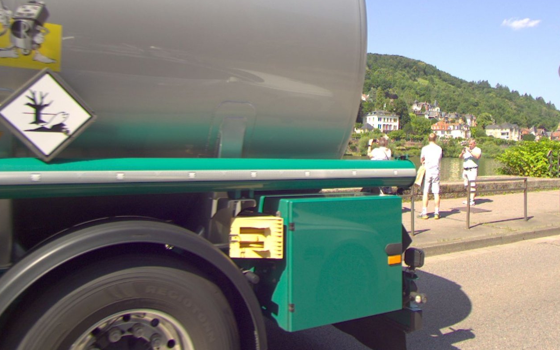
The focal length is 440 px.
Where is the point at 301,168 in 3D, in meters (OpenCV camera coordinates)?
(0.11, -0.04, 2.28)

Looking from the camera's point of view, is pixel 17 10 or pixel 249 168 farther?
pixel 249 168

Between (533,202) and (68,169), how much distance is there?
12.4m

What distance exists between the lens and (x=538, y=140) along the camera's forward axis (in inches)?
817

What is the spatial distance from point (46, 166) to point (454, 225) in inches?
304

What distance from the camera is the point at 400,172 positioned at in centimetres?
271

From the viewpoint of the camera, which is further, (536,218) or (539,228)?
(536,218)

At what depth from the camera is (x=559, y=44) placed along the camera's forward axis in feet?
33.8

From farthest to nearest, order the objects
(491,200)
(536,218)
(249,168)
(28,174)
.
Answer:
(491,200)
(536,218)
(249,168)
(28,174)

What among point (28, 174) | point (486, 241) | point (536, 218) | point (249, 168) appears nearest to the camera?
point (28, 174)

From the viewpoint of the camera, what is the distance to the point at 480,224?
27.2ft

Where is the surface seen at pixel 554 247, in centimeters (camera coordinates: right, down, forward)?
(441, 111, 692)

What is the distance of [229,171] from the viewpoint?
2.13 meters

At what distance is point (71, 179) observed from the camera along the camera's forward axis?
1.80 meters

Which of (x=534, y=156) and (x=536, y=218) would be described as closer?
(x=536, y=218)

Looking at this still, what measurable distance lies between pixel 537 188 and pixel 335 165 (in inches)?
585

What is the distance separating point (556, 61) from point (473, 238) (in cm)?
591

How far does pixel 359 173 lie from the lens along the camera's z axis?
2513mm

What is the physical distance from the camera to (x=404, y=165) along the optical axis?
2758 millimetres

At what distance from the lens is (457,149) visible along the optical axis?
11.6m

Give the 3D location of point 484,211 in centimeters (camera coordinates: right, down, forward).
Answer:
(466, 78, 982)

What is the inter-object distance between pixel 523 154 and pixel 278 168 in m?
21.7

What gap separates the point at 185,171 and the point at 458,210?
9.05 metres
